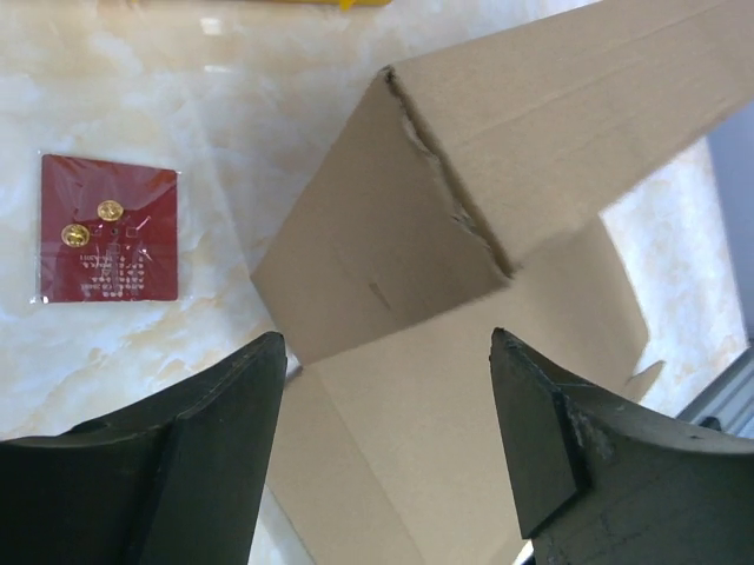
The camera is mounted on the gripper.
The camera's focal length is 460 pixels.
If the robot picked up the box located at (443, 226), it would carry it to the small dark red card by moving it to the left in the frame.
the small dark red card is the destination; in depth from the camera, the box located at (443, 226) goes farther
